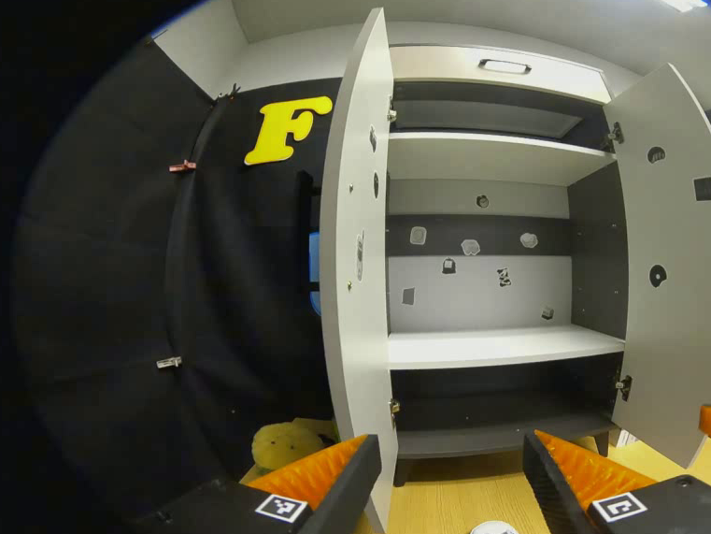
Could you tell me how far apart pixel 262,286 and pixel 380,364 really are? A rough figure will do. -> About 59 centimeters
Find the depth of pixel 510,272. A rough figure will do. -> About 68 centimeters
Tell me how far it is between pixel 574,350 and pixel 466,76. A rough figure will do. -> About 66 centimeters
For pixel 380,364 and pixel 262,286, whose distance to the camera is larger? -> Pixel 262,286
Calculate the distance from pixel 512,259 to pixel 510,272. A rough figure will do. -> About 4 centimeters
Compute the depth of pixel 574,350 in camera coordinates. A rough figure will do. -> About 39 centimeters
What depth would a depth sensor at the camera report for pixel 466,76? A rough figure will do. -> About 48 centimeters
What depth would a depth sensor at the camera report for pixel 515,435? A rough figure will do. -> About 41 centimeters
